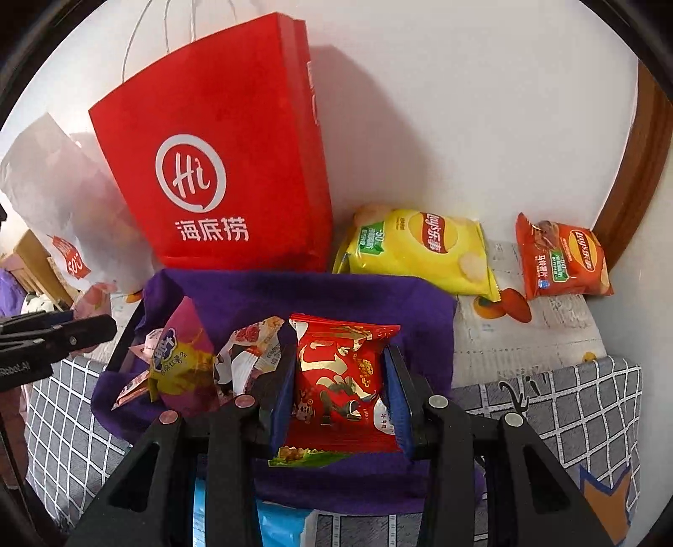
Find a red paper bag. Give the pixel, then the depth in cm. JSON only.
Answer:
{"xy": [236, 168], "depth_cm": 18.4}

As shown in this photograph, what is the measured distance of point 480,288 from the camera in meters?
0.26

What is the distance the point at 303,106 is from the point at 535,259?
31.4cm

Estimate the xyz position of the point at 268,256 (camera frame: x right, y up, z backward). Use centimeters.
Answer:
(-7.5, 3.0, -25.6)

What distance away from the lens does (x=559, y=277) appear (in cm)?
24.8

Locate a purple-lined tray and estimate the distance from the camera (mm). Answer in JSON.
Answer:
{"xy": [295, 290], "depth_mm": 268}

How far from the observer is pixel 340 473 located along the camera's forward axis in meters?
0.16

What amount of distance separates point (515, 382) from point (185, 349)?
0.944ft

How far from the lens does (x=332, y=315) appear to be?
0.850 feet

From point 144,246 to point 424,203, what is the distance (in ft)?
1.28

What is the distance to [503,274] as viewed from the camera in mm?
297

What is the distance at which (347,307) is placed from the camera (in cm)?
26.2

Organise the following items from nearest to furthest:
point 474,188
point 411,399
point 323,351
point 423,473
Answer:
point 411,399, point 323,351, point 423,473, point 474,188

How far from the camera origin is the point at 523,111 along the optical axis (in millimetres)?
194

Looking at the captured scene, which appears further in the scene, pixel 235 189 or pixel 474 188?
pixel 474 188

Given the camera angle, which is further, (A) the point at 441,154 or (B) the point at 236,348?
(A) the point at 441,154

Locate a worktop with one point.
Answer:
[589, 400]

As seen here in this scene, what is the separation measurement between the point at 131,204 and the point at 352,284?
273mm

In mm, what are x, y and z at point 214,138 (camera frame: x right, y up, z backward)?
(-100, 116, -161)

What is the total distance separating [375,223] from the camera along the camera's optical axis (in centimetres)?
28.6
